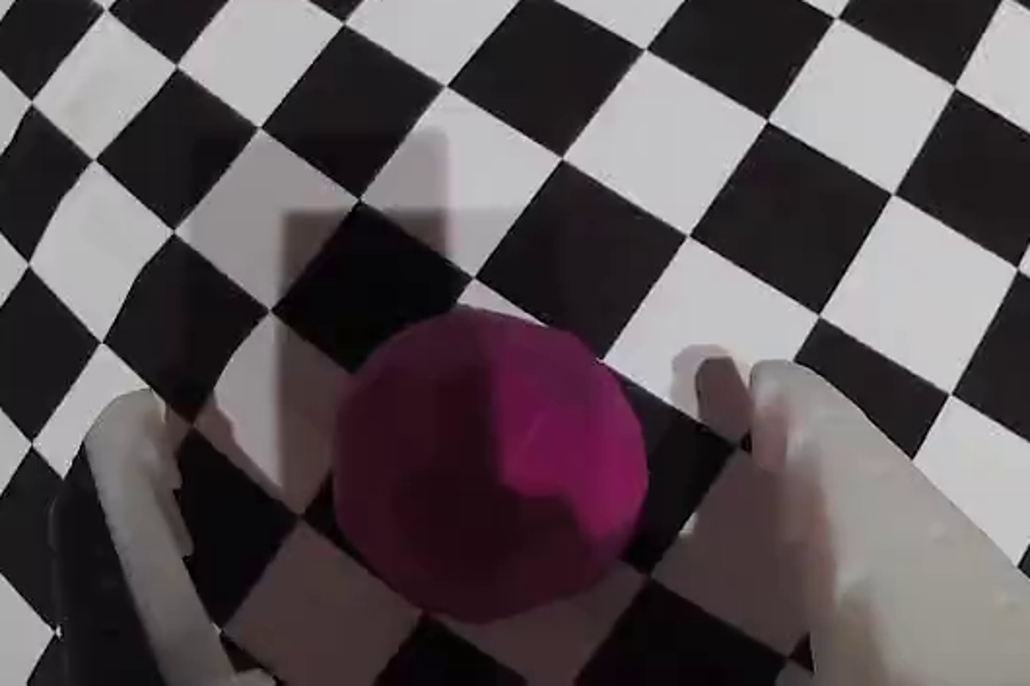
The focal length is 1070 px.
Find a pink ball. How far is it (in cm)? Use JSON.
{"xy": [492, 453], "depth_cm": 9.7}
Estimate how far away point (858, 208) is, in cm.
14.2
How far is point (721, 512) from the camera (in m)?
0.13
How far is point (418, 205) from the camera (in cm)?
14.1
